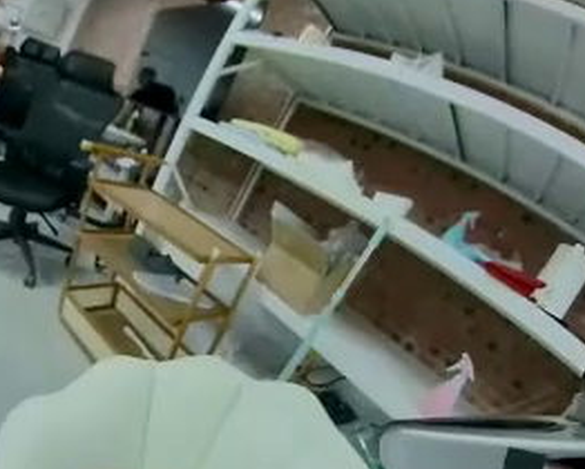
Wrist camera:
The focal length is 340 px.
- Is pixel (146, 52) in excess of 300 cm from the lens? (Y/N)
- N
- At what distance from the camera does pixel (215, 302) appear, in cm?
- Approximately 120.4 cm
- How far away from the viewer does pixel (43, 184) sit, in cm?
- Approximately 151.9 cm
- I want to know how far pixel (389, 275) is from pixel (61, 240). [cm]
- Approximately 200.3 cm
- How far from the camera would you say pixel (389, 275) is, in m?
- Approximately 1.588 m
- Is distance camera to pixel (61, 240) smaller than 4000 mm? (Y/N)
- Y
